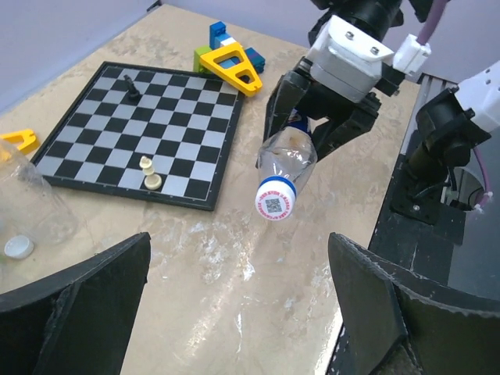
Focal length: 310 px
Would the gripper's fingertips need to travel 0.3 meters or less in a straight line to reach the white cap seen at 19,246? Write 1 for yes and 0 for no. 0
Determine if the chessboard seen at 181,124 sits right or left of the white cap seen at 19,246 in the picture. Right.
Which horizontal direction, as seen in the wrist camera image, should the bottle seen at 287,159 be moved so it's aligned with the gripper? Left.
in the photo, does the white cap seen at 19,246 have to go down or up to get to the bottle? Up.
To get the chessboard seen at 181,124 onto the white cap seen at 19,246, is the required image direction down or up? Down.
